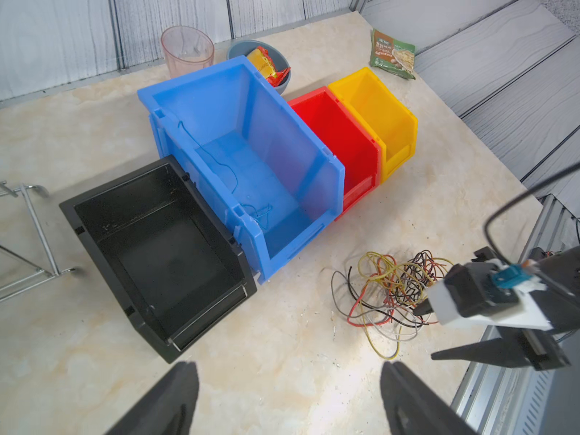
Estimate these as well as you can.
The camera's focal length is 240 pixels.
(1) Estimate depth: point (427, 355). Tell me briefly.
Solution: Looks like 0.368 metres.
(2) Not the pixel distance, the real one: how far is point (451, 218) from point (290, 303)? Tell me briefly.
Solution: Around 0.384 metres, point to point.
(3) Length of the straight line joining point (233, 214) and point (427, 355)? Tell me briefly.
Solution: About 0.354 metres.
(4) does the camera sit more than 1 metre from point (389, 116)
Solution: No.
